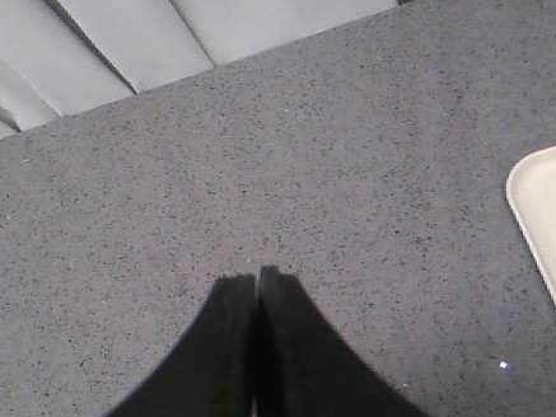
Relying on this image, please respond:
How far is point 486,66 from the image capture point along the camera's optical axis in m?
0.539

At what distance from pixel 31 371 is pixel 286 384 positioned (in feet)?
1.642

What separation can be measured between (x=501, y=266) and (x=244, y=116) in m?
0.268

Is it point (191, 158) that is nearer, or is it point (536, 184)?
point (536, 184)

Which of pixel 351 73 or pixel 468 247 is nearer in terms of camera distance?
pixel 468 247

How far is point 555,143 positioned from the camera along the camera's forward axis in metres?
0.486

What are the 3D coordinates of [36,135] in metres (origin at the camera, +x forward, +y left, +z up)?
(0.662, 0.260, 0.079)

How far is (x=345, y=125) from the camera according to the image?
55.2 cm

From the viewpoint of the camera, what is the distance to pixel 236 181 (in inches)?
21.94

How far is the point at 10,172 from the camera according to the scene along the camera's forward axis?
2.118ft

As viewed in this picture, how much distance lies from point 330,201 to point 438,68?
6.22 inches

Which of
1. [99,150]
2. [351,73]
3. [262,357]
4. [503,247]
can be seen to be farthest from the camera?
[99,150]

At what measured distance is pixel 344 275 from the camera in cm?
48.4

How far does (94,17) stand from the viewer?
54.3cm

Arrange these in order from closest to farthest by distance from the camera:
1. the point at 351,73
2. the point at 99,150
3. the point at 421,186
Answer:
1. the point at 421,186
2. the point at 351,73
3. the point at 99,150

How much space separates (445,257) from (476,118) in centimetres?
12.6

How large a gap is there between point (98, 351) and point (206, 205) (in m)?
0.151

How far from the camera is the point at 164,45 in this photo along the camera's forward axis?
59.4 cm

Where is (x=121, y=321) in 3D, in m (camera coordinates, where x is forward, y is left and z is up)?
(0.521, 0.130, -0.093)

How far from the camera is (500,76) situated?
1.737 ft

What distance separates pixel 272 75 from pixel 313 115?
0.230 feet

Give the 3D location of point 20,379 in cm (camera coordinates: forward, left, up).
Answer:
(52.2, 21.3, -14.1)

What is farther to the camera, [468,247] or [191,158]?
[191,158]
